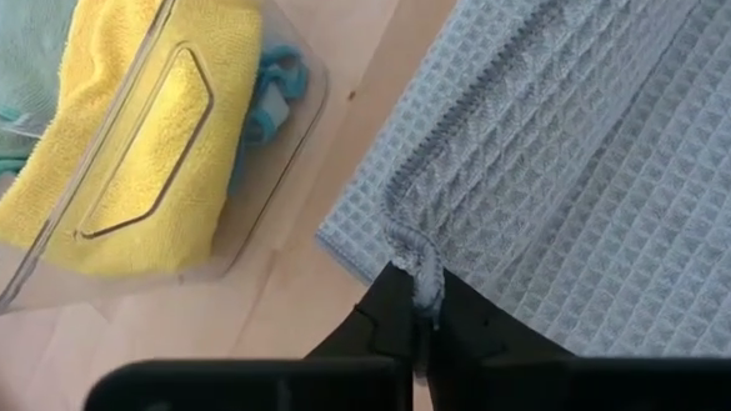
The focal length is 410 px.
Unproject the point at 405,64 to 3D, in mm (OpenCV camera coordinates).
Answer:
(20, -71, 204)

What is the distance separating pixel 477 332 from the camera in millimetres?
65

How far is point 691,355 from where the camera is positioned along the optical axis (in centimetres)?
13.5

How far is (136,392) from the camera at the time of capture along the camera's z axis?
3.6 cm

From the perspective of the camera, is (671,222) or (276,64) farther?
(276,64)

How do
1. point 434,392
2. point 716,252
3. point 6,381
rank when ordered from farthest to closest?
point 6,381 → point 716,252 → point 434,392

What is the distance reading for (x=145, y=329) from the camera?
0.247 m

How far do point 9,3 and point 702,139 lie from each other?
1.263ft

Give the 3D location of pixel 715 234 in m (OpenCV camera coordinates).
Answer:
(0.125, 0.010, 0.140)

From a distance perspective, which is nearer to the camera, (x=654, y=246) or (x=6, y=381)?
(x=654, y=246)

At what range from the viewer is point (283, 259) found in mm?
215

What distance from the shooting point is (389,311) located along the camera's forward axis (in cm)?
7.3

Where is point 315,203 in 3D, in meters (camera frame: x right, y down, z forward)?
(-0.026, -0.001, 0.212)

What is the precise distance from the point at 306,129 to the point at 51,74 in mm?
171

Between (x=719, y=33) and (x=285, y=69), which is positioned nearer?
(x=719, y=33)

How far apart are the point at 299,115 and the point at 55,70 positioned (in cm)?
16.1

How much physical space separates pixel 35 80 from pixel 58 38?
1.25 inches

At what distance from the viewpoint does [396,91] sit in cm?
20.3

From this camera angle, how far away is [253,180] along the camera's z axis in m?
0.231

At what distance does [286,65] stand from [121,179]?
100 mm

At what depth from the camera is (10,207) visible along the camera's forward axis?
181mm

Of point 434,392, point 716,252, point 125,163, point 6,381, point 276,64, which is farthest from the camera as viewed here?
point 6,381

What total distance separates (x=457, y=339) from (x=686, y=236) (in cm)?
12.8
